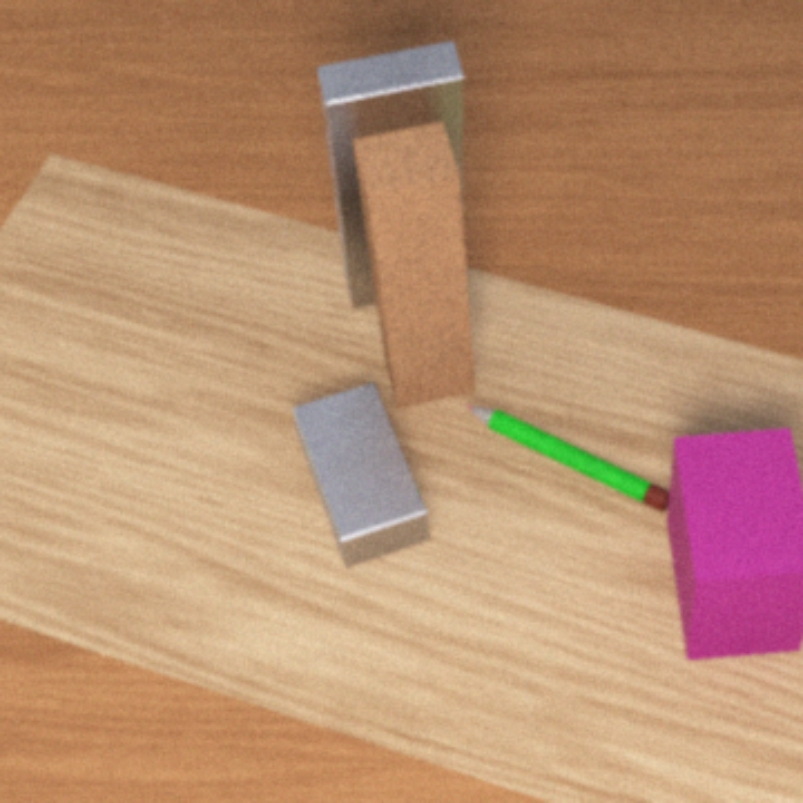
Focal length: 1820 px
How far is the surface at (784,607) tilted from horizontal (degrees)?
90

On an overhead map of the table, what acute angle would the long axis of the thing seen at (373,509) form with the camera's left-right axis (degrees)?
72

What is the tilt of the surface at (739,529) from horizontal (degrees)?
0

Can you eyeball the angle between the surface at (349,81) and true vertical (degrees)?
78

